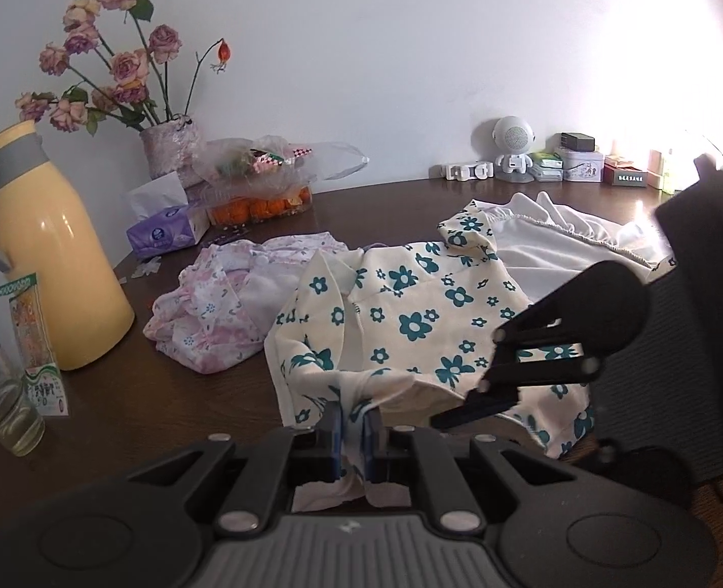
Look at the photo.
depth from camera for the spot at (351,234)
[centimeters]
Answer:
That's 56.0 cm.
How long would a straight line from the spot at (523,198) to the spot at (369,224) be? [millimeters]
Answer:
Looks like 249 mm.
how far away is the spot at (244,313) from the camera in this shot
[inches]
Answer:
About 13.3 in.
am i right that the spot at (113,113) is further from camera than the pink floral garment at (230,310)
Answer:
yes
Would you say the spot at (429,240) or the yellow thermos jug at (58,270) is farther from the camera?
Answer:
I think the spot at (429,240).
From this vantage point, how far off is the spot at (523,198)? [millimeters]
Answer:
It's roughly 541 mm from the lens.
